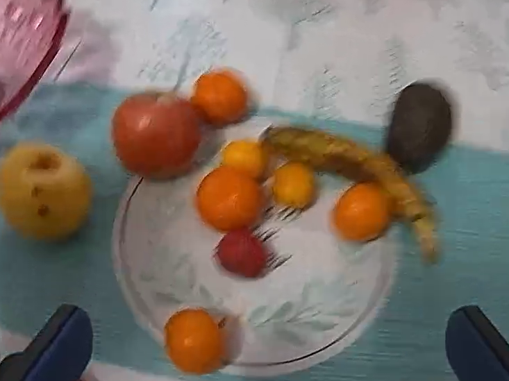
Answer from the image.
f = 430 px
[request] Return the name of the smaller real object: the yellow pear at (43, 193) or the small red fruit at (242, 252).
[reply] the small red fruit
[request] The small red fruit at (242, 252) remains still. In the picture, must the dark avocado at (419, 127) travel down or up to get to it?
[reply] down
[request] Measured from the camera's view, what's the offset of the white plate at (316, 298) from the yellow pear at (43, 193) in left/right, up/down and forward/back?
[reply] right by 17.3 cm / down by 7.0 cm / forward by 3.4 cm
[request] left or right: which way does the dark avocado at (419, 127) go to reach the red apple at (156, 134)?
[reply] left
